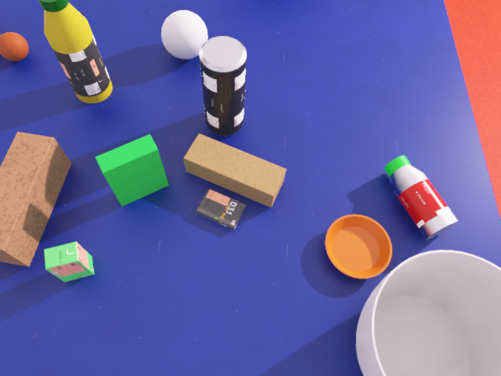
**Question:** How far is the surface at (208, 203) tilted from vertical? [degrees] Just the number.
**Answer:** 90

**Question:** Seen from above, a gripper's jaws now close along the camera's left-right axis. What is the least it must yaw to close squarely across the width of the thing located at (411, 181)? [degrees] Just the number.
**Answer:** 30

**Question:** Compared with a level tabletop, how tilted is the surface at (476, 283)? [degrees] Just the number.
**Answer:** 85

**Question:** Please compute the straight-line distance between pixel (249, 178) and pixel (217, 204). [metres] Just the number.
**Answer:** 0.05

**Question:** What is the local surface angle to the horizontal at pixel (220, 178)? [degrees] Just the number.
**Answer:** 89

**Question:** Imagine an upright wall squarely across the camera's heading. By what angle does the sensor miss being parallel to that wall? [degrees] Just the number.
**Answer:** 64

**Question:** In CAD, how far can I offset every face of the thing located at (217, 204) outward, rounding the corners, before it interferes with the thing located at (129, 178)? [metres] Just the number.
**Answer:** 0.05

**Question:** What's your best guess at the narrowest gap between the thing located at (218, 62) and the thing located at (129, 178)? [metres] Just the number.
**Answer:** 0.09

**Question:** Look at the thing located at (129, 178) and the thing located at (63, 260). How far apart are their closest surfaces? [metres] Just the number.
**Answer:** 0.07

